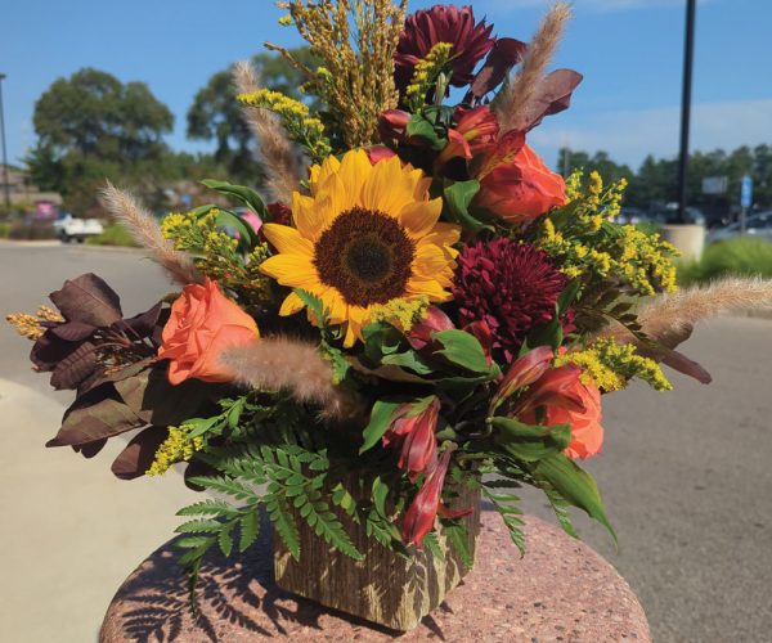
the bunny tail grass seen at column 269, row 138 physical width: 20 mm
the bunny tail grass seen at column 269, row 138 length estimate: 106 mm
the sunflower range from camera: 689 mm
longest side of the rustic wood container: 145 mm
which farther the rustic wood container or the burgundy chrysanthemum seen at column 507, row 291: the rustic wood container
